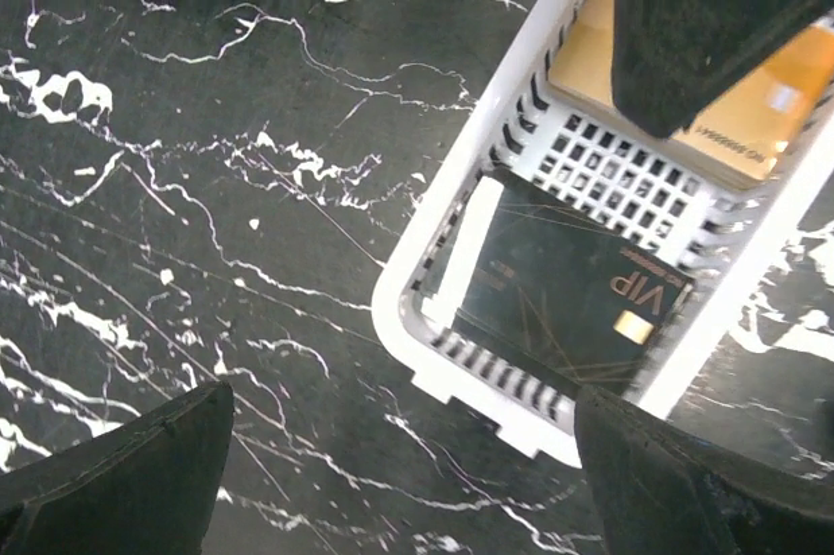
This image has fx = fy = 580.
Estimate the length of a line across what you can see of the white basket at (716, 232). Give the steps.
True size ≈ 10.9 cm
Opposite edges: (496, 71), (773, 254)
Size in the image = sqrt((773 - 496)^2 + (254 - 71)^2) = 332 px
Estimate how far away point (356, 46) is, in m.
0.248
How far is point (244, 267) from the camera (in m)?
0.259
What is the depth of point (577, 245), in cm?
21.5
